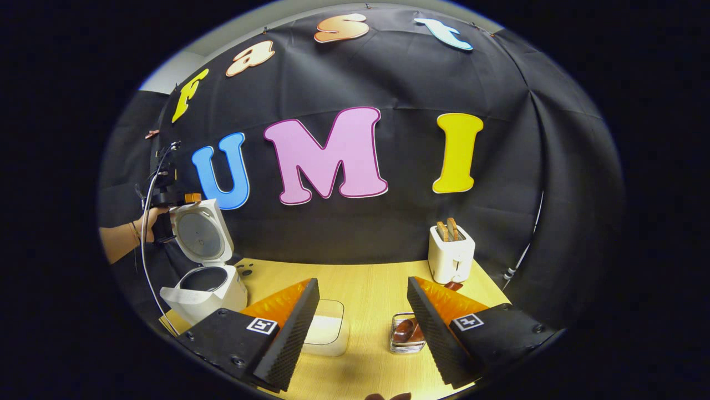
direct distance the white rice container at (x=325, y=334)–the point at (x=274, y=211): 19.3 inches
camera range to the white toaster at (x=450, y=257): 17.8 inches
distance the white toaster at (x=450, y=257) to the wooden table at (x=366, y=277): 12.7 inches
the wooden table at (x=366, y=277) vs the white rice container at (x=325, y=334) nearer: The white rice container
